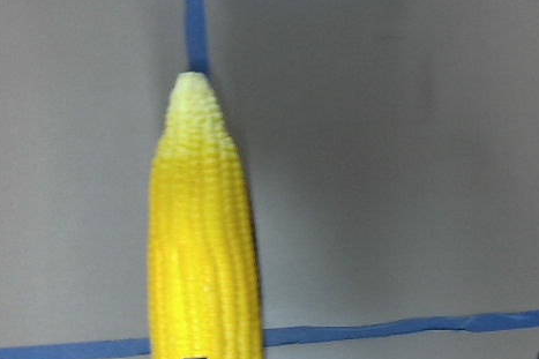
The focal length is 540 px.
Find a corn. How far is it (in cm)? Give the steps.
Position in the image: (202, 271)
Opposite edges: (149, 265), (255, 259)
Size in pixels = sqrt((255 - 149)^2 + (265 - 259)^2) = 106 px
True size ≈ 5.0 cm
Depth = focal length * true size / size in pixels = 540 * 5.0 / 106 = 25.5 cm
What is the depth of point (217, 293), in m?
0.243
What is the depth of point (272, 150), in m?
0.259
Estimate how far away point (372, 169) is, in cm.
26.5
